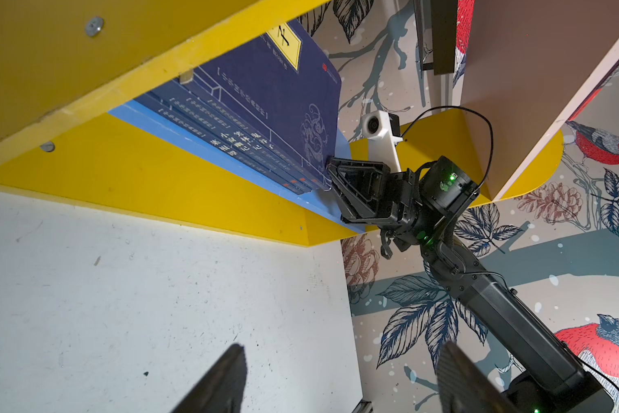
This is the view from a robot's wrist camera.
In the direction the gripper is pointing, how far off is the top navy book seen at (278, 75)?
That'd be 18.7 cm.

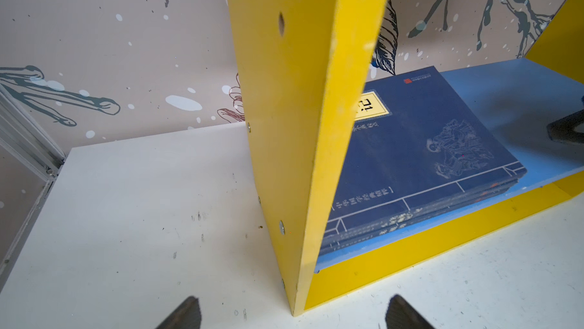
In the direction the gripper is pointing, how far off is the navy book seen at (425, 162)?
That'd be 9.9 cm.

